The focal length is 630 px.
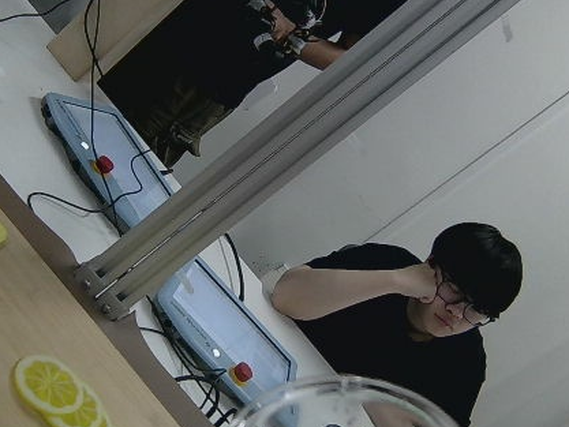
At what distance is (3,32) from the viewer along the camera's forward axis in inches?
44.55

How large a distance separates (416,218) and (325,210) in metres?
0.370

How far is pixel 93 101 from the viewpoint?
126.9 cm

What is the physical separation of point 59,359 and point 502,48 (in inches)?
86.74

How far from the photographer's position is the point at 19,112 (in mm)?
1002

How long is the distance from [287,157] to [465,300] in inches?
33.20

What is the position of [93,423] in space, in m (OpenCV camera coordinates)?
(-0.152, 0.168, 0.506)

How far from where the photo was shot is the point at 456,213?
99.18 inches

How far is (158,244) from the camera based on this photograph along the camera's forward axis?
2.072ft

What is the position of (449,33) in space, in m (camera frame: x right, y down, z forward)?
(0.146, -0.159, 0.556)

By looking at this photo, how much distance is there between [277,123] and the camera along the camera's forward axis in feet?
1.939

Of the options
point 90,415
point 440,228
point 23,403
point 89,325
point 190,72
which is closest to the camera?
point 23,403

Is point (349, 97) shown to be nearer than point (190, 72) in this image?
Yes

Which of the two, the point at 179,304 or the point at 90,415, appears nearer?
the point at 90,415

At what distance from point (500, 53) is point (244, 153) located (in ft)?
6.644

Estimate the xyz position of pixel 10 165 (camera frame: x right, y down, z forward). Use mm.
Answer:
(-387, -67, 888)

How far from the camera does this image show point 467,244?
1329 millimetres

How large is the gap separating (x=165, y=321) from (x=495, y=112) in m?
1.848

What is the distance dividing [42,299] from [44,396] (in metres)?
0.109

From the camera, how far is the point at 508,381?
8.703 ft

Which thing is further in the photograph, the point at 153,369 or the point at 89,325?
the point at 153,369

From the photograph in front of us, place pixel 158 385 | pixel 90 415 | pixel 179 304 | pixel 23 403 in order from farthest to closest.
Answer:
pixel 179 304
pixel 158 385
pixel 90 415
pixel 23 403

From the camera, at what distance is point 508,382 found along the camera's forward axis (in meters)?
2.650
